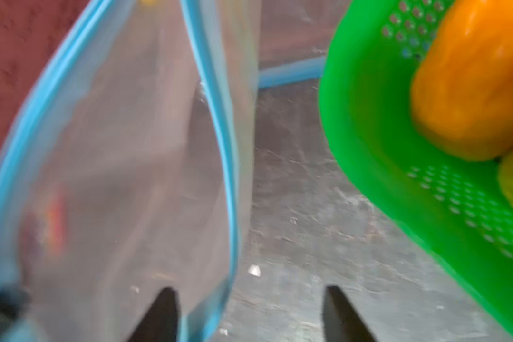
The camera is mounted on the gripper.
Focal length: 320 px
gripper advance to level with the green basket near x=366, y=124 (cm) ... 8.7
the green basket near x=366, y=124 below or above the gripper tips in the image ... above
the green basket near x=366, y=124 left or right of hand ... right
